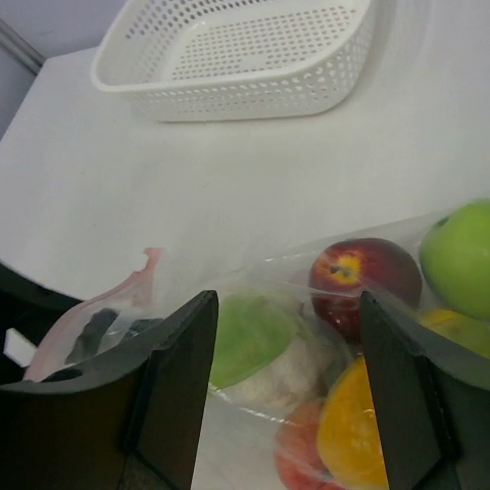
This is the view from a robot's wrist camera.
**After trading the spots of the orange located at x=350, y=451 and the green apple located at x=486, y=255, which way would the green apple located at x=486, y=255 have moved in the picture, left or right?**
left

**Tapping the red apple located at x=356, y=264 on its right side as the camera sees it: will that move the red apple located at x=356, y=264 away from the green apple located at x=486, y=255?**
yes

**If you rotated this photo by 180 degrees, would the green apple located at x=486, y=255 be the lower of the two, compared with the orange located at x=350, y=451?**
yes

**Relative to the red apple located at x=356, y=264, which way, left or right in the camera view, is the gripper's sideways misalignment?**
left

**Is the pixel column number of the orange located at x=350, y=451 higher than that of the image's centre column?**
yes

